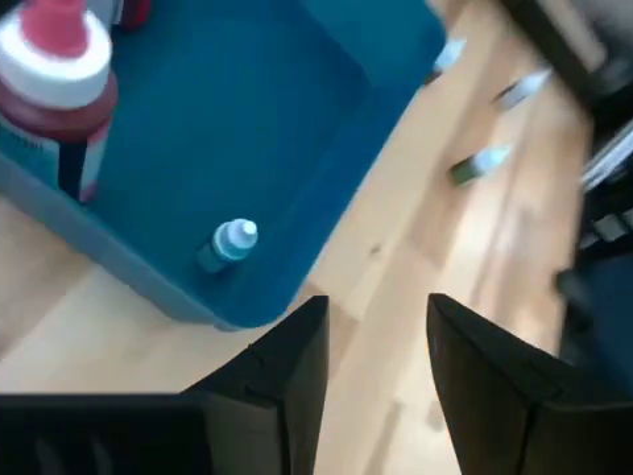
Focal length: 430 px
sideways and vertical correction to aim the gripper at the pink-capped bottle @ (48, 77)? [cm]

8.9 cm left and 5.8 cm up

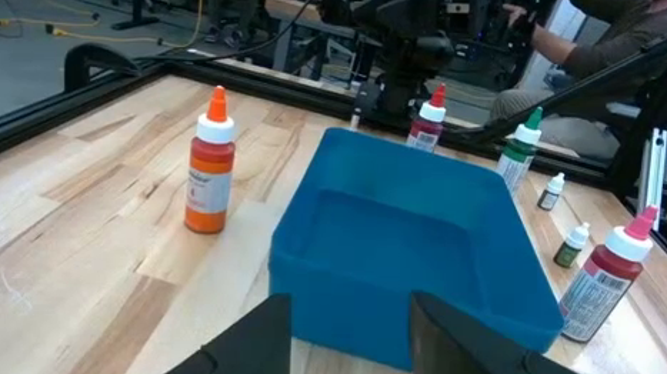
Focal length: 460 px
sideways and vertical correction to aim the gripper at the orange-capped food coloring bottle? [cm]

8.7 cm left and 0.1 cm up

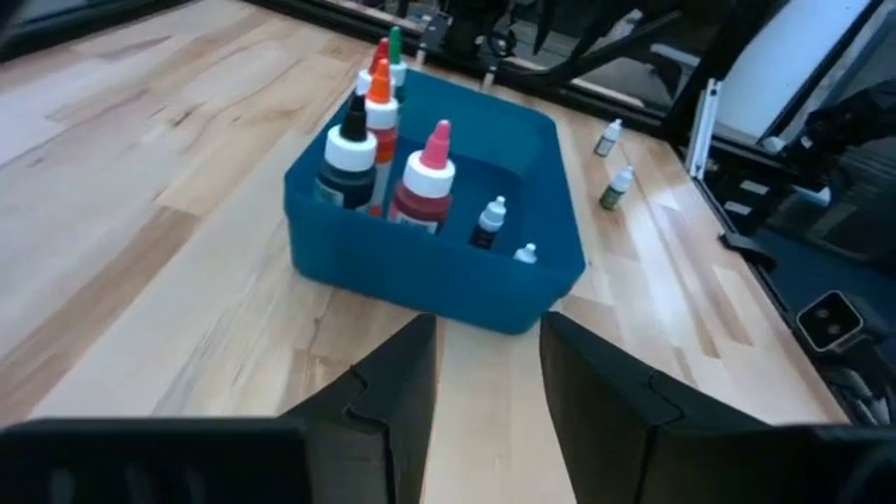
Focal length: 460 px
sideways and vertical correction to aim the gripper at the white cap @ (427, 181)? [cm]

2.4 cm left and 0.9 cm up

